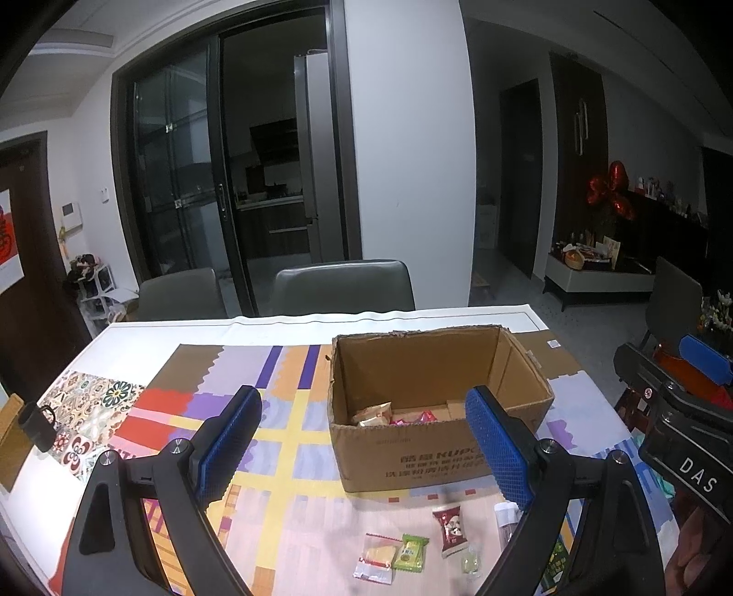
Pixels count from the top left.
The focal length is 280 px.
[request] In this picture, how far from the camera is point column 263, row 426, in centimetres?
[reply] 41.7
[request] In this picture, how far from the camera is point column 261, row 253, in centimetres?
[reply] 340.0
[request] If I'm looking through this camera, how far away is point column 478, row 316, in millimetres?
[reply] 677
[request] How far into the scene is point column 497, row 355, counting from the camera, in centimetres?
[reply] 37.0
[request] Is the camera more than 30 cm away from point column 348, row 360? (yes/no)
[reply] yes
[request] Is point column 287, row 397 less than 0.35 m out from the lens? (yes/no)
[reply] no
